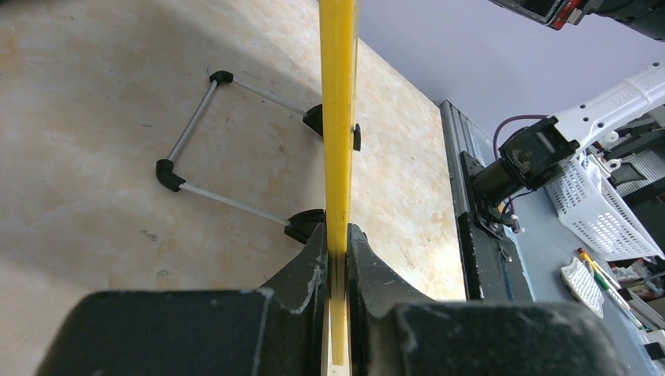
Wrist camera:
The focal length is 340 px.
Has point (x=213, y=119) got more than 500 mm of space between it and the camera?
No
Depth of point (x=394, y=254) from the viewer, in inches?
~13.8 in
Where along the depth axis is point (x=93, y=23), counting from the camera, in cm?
~27.8 cm
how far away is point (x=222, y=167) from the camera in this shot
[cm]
~27.6 cm
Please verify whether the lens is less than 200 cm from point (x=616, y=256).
Yes
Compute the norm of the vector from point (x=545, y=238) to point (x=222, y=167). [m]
~0.664 m
